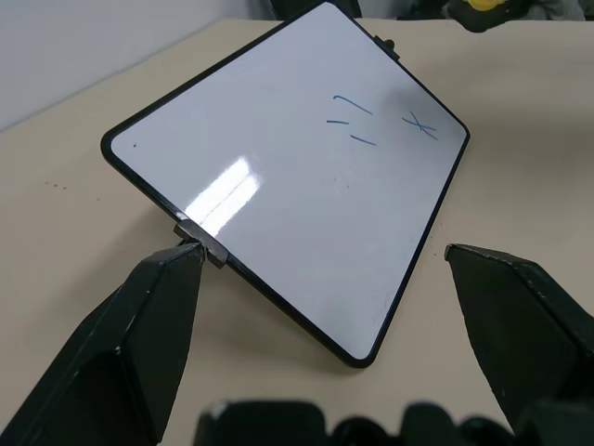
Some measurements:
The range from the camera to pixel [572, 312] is 6.4 cm.
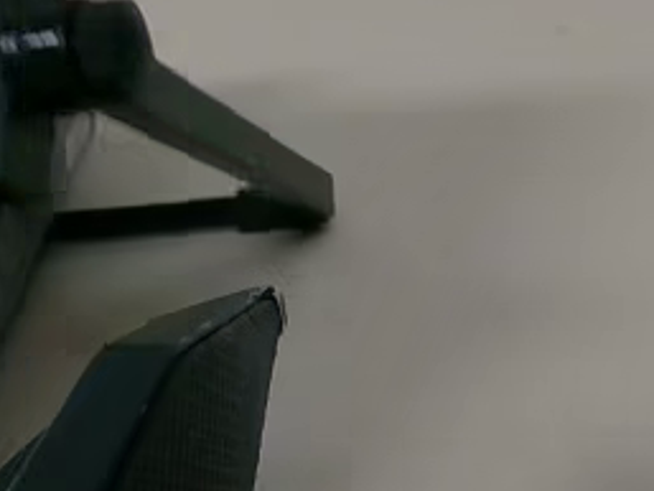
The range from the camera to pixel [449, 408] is 18.6 cm.
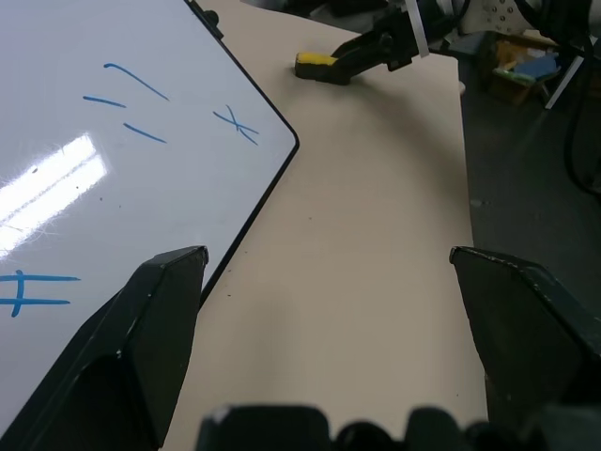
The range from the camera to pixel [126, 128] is 18.2 cm.
